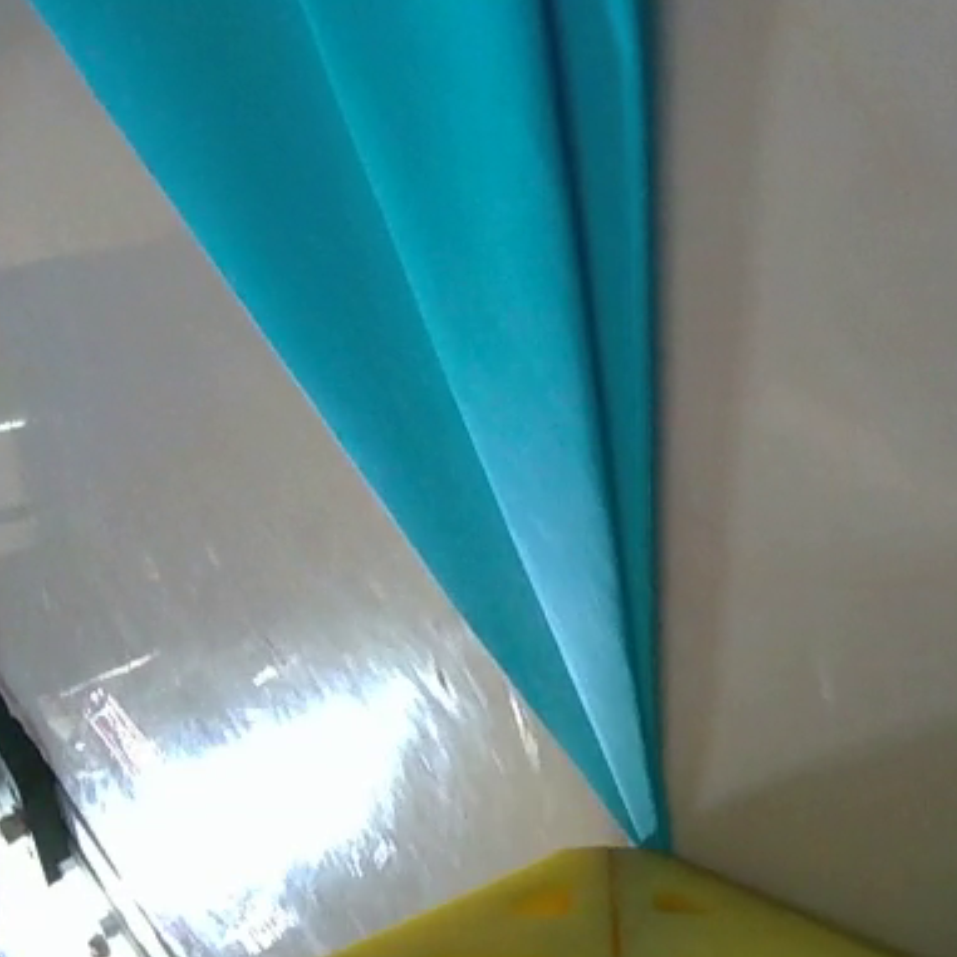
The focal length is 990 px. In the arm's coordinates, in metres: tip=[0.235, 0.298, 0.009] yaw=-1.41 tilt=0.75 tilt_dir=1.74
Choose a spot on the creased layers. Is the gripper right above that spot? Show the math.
Creased layers: at (533, 398)
Going straight down, the gripper lands at: (629, 890)
Offset right in the picture ≈ -0.007 m
Offset up in the picture ≈ 0.049 m
Picture right, in the arm's axes = (cos(yaw), sin(yaw)) = (cos(-1.41), sin(-1.41)) = (0.160, -0.987)
Picture up, in the arm's axes = (-sin(yaw), cos(yaw)) = (0.987, 0.160)
Move = offset right × picture right + offset up × picture up = -0.007 × (0.160, -0.987) + 0.049 × (0.987, 0.160) = (0.047, 0.015) m
Goal = tip + move = (0.235, 0.298) + (0.047, 0.015) = (0.282, 0.313) m
Distance to move = √(0.047² + 0.015²) = 0.049 m
Lined up (within 0.02 m)? 0.049 ≥ 0.02, so no
